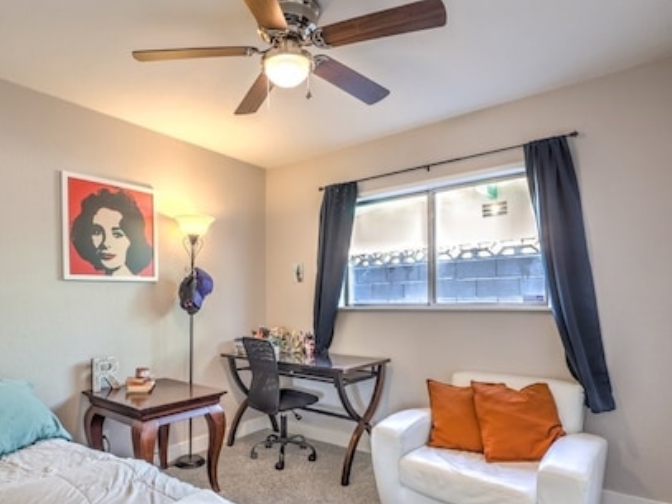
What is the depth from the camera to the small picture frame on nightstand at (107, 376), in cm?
297.3
